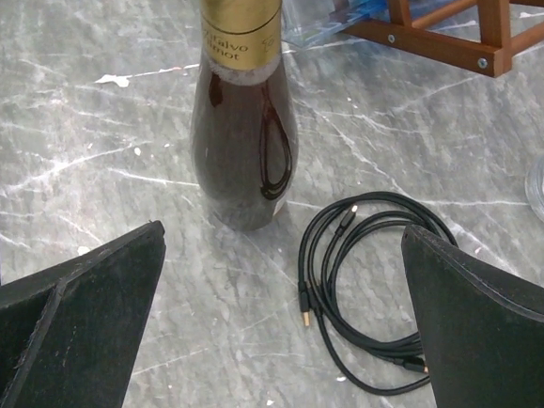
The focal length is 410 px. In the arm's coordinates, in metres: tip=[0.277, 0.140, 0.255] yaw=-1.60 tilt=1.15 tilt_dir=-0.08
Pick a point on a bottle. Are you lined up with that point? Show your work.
Bottle: at (243, 129)
Going straight down, the gripper lands at: (263, 274)
Offset right in the picture ≈ -0.017 m
Offset up in the picture ≈ 0.059 m
Picture right, in the arm's axes = (cos(yaw), sin(yaw)) = (cos(-1.60), sin(-1.60)) = (-0.029, -1.000)
Picture up, in the arm's axes = (-sin(yaw), cos(yaw)) = (1.000, -0.029)
Move = offset right × picture right + offset up × picture up = -0.017 × (-0.029, -1.000) + 0.059 × (1.000, -0.029) = (0.059, 0.015) m
New position = tip + move = (0.277, 0.140) + (0.059, 0.015) = (0.336, 0.155) m
Length of the move = √(0.059² + 0.015²) = 0.061 m
Lined up (within 0.02 m)? 0.061 ≥ 0.02, so no
